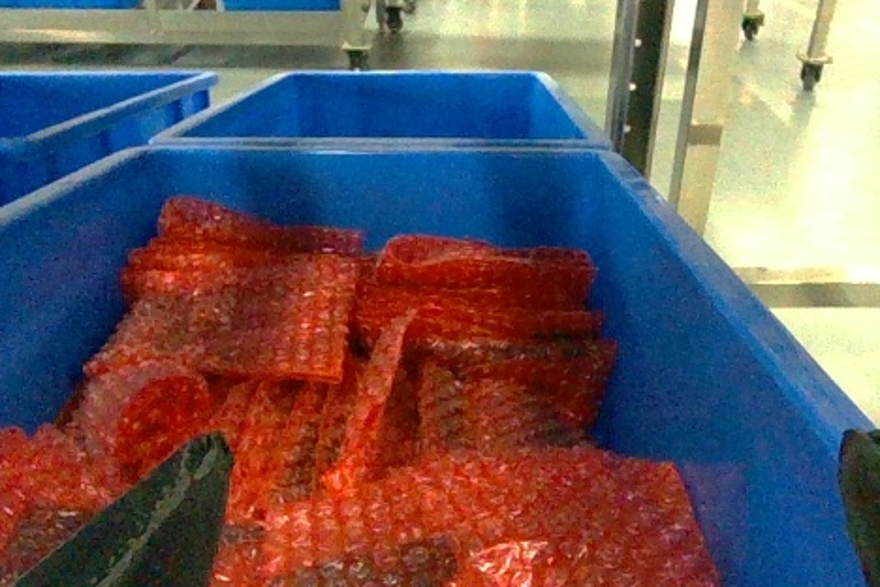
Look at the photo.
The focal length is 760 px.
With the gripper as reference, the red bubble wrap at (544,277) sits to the right.
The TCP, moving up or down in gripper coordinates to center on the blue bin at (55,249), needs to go 12 centimeters down.
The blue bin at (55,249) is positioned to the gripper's left.
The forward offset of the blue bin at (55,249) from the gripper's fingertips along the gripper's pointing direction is 29 centimeters.
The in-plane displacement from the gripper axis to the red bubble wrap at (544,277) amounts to 4 centimeters right and 16 centimeters down.
